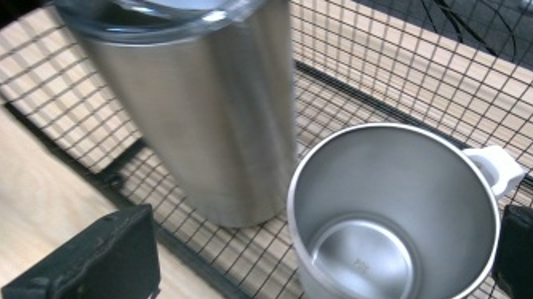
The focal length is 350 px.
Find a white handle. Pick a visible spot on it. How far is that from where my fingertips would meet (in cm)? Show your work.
Where the fingertips would meet: at (321, 211), depth ≈ 11.2 cm
White handle: at (503, 171), depth ≈ 16.3 cm
Ahead = object depth - fingertip depth = 16.3 - 11.2 = 5.1 cm
Right of the fingertips ≈ 9.0 cm
Down from the fingertips ≈ -1.6 cm
Straight-line distance = √(ahead² + right² + down²) = √(5.1² + 9.0² + (-1.6)²) = 10.5 cm
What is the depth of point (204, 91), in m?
0.13
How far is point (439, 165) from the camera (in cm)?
16.6
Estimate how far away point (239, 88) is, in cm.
13.3
